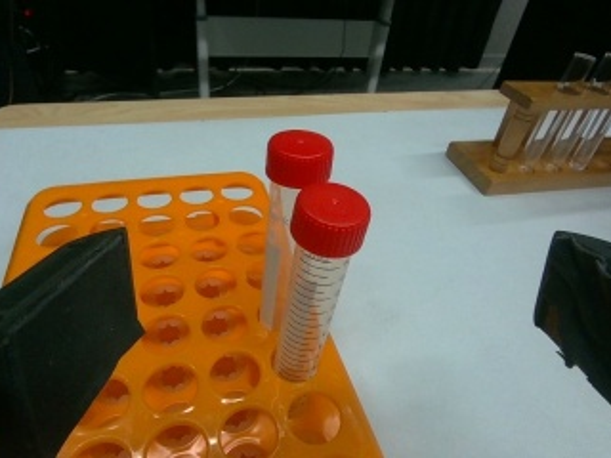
Q: Who's farther from the camera here, the orange rack at (178, 277) or the spot at pixel (556, 113)?
A: The spot at pixel (556, 113) is the more distant one.
Q: Which one is more in the foreground, the spot at pixel (167, 371) or the spot at pixel (529, 300)?
A: Pretty sure it's the spot at pixel (167, 371).
Q: Tell me the distance from the viewpoint to the spot at pixel (126, 283). I need it in millimeters.
A: Somewhere near 84 millimetres.
Q: Which has more distance from the camera: the spot at pixel (300, 403) or the spot at pixel (587, 90)?
A: It's the spot at pixel (587, 90).
Q: In the actual world, the orange rack at (178, 277) is how far from the spot at pixel (474, 228) (millimeters)?
A: roughly 230 millimetres
Q: Check whether the distance from the camera to the spot at pixel (474, 228) is below 130 millimetres.
A: no
Q: Tell me how far it is between the spot at pixel (300, 403) and the spot at pixel (556, 113). I need it in millimeters.
A: The distance is about 327 millimetres.
